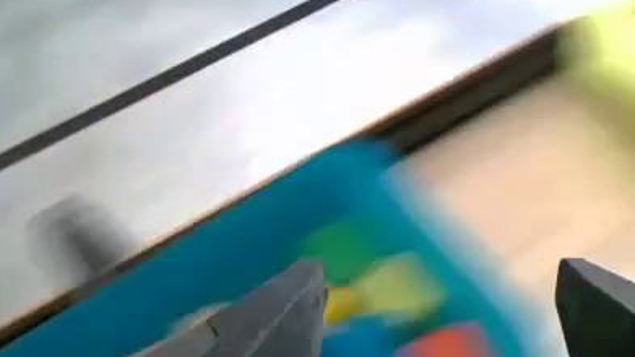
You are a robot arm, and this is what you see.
Question: Any idea how far the point at <429, 107> is from the point at <466, 193>?
A: 5.3 cm
B: 2.8 cm
Answer: A: 5.3 cm

Question: Let me know the depth of the point at <606, 247>.
A: 34.3 cm
B: 23.8 cm
Answer: B: 23.8 cm

Question: Which one's nearer, the point at <185, 72> or the point at <429, 107>?
A: the point at <185, 72>
B: the point at <429, 107>
Answer: B: the point at <429, 107>

Question: For the point at <408, 38> and the point at <634, 158>, which is farther from the camera?
A: the point at <408, 38>
B: the point at <634, 158>
Answer: A: the point at <408, 38>

Question: Where along the depth axis is the point at <86, 338>, counting from the camera?
A: 45.0 cm
B: 21.5 cm
Answer: B: 21.5 cm

Question: What's the spatial distance between the point at <86, 338> and the point at <408, 38>?
A: 75.2 cm
B: 148.9 cm
Answer: B: 148.9 cm

